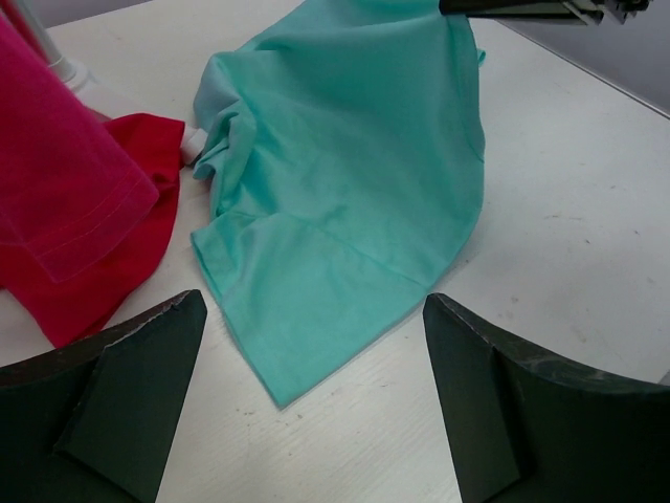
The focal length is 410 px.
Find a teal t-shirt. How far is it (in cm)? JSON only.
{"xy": [342, 162], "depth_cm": 38.5}
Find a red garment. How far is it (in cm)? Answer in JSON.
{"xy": [59, 154], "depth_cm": 15.6}
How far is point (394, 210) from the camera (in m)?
0.36
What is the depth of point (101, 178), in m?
0.17
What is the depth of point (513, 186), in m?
0.40
